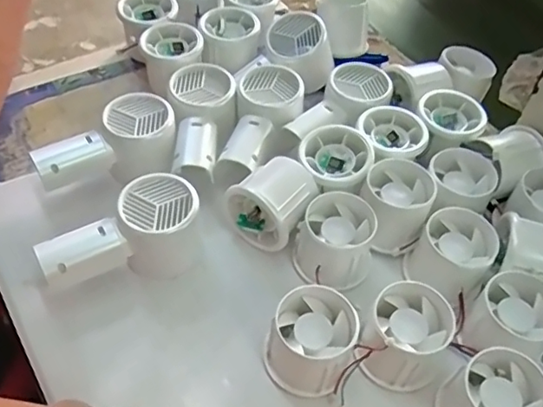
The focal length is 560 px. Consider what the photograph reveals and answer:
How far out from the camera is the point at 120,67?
1.823 ft

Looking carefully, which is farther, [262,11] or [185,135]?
[262,11]

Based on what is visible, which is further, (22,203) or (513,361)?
(22,203)

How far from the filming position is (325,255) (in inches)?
15.37

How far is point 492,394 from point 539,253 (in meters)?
0.10

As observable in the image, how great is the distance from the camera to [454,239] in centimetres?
39.8

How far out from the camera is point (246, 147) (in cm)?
45.1

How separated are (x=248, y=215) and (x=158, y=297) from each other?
0.296ft

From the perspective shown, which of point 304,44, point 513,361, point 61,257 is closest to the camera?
point 513,361

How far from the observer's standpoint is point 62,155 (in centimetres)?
42.4

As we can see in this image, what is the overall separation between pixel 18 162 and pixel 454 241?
1.155ft

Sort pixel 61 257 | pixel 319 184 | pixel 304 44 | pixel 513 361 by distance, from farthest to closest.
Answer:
pixel 304 44, pixel 319 184, pixel 61 257, pixel 513 361

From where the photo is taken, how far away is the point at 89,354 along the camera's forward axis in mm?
372

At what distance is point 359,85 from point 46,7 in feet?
1.20

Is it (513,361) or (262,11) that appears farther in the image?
(262,11)

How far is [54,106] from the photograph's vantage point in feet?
1.66

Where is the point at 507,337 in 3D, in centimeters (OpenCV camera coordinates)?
(14.8, 8.4, 35.2)

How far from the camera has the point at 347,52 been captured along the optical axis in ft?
1.84

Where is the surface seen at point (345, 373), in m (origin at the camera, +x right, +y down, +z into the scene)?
(0.048, 0.110, 0.361)

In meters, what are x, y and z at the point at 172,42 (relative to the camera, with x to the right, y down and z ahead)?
(-0.091, -0.148, 0.514)

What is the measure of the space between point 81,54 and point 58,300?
10.97 inches

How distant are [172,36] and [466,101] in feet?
0.89

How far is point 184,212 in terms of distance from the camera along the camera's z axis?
0.39m
